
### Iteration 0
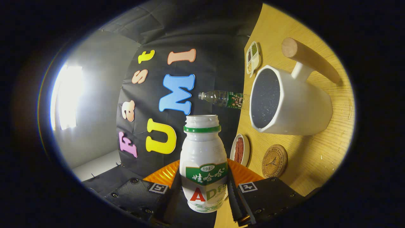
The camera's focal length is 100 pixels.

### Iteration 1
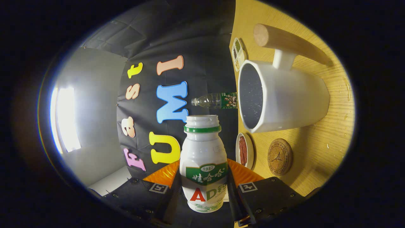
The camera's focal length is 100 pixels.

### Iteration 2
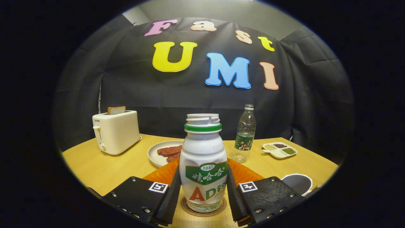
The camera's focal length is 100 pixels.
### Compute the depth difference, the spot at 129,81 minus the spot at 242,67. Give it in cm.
-15.7 centimeters.

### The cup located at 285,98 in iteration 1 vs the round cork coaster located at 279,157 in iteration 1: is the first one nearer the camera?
Yes.

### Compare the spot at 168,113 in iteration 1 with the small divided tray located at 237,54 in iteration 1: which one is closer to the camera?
The small divided tray located at 237,54 in iteration 1.

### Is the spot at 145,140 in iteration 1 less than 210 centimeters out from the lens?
Yes.

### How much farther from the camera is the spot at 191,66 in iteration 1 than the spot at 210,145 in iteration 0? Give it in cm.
70.7 centimeters.

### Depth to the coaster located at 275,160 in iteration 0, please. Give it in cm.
15.0 centimeters.

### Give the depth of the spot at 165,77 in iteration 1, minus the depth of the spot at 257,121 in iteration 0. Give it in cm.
74.2 centimeters.

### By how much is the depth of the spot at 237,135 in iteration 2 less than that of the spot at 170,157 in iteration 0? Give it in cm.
47.0 centimeters.

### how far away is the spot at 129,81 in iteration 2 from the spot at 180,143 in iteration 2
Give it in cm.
60.5 centimeters.

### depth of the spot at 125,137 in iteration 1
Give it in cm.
90.4 centimeters.

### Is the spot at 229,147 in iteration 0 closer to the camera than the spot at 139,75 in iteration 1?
Yes.

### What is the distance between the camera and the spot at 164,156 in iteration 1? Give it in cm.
79.1 centimeters.

